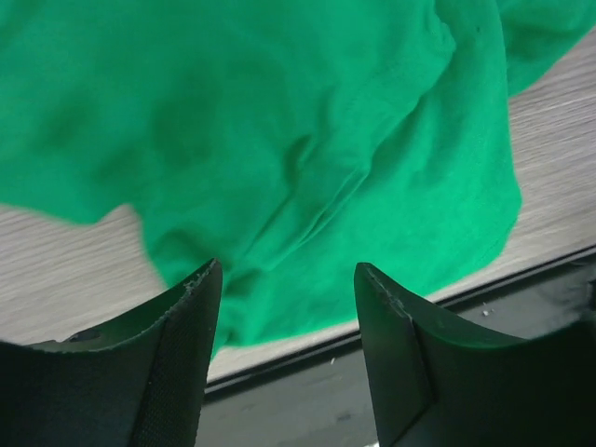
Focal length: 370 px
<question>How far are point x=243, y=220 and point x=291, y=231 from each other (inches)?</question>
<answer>approximately 1.0 inches</answer>
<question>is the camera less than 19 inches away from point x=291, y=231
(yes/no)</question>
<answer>yes</answer>
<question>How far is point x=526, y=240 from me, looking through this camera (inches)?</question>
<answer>approximately 10.2 inches</answer>
